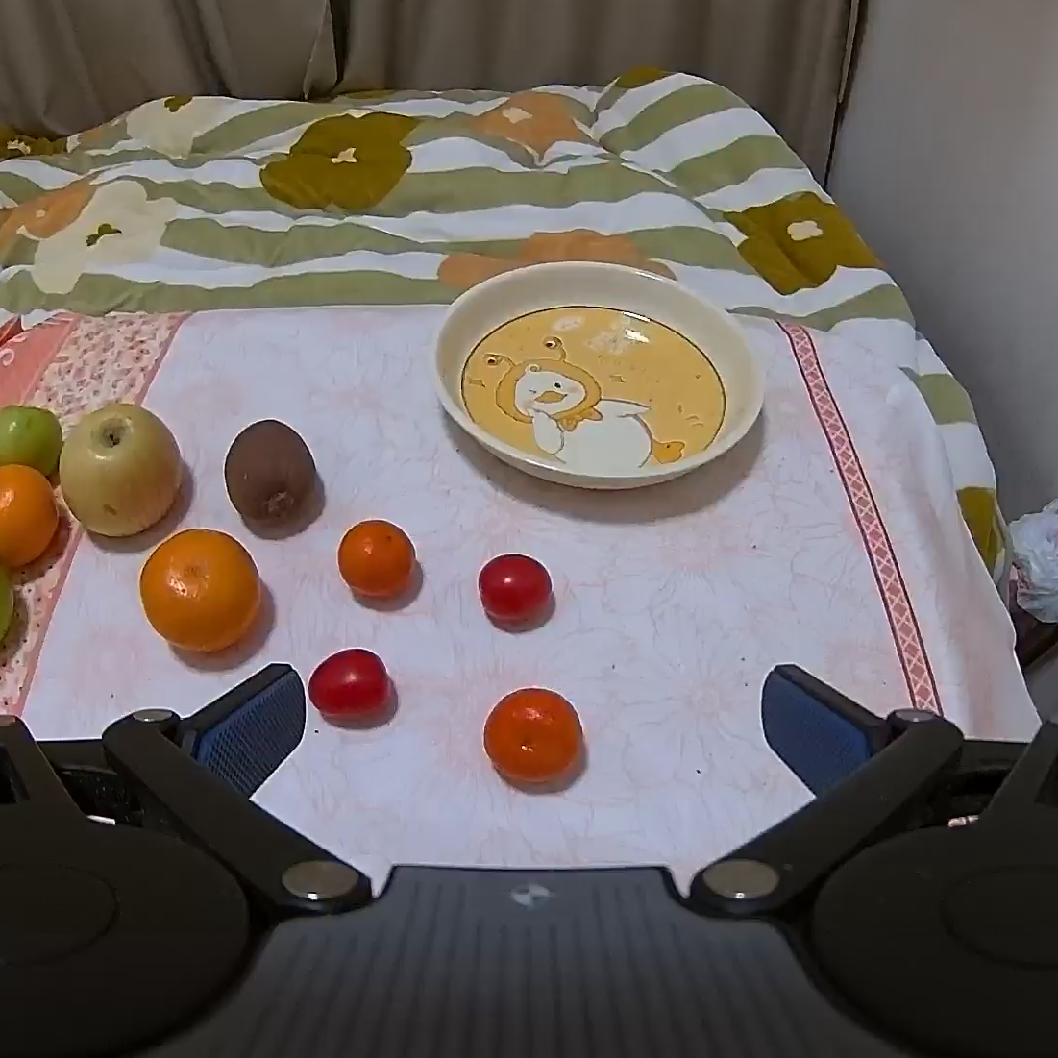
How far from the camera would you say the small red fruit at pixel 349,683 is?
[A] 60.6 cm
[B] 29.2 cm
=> B
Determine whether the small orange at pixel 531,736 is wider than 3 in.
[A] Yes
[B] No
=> B
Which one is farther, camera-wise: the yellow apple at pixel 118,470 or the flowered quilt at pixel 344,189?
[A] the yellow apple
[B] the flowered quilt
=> B
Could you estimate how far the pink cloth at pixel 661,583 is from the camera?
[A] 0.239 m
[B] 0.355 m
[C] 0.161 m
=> B
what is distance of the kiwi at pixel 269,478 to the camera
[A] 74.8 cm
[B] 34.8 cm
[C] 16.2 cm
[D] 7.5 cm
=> B
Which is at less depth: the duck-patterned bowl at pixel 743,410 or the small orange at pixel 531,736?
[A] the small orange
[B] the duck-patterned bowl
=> A
